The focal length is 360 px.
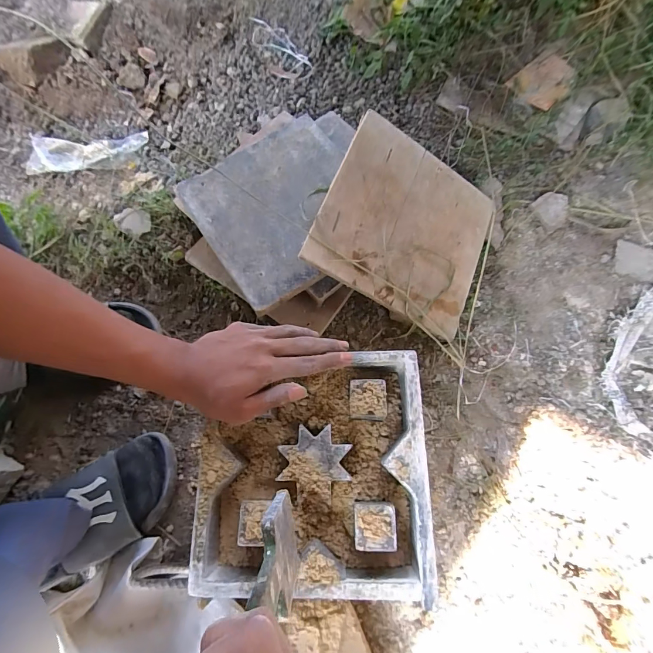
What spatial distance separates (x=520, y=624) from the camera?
411mm

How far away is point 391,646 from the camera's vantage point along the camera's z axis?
16.27 inches

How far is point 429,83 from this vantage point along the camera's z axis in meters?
0.656

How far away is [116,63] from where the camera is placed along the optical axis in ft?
2.343

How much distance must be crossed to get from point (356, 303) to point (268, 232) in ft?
0.555

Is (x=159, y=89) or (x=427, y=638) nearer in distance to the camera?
(x=427, y=638)

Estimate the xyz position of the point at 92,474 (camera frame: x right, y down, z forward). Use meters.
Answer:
(-0.288, 0.182, 0.438)

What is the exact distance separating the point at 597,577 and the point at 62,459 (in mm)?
696

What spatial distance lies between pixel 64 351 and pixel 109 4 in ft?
2.730

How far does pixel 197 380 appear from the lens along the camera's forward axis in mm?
341

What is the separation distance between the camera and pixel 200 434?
508 millimetres

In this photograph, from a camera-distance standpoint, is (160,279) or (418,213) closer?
(418,213)

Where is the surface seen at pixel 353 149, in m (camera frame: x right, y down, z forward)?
(0.036, -0.237, 0.477)

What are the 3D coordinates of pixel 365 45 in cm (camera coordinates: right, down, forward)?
(7.4, -53.2, 67.3)

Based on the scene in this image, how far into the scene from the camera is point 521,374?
0.508 meters

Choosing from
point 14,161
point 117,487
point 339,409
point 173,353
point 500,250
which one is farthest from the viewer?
point 14,161

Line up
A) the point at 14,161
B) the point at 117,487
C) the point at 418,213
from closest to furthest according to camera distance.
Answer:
the point at 117,487
the point at 418,213
the point at 14,161

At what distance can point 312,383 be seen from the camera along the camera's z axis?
1.241 ft

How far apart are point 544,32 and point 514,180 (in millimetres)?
311

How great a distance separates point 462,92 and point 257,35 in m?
0.416

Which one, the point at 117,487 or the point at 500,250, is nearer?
the point at 117,487

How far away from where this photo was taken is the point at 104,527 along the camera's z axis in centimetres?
42.1

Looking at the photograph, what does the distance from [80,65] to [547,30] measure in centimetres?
89.5
